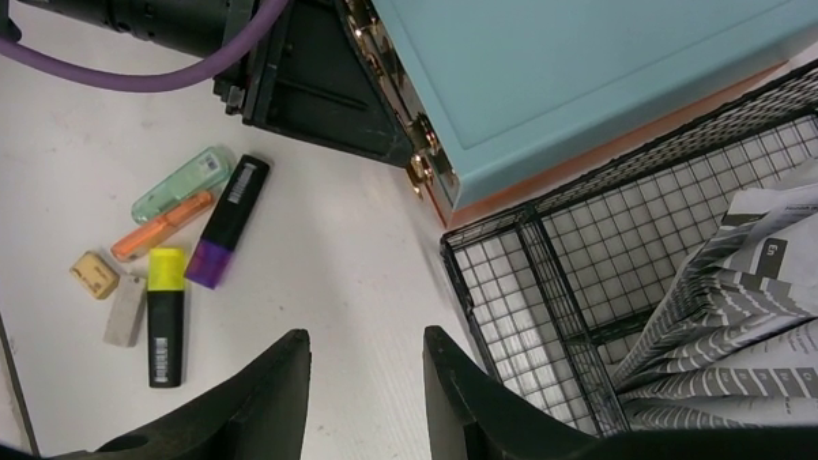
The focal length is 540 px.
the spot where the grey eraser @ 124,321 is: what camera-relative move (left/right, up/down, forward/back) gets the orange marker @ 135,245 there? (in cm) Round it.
Left by 1 centimetre, down by 6 centimetres, forward by 0 centimetres

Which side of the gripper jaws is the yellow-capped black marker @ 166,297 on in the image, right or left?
Left

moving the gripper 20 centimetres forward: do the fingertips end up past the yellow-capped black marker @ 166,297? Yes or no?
Yes

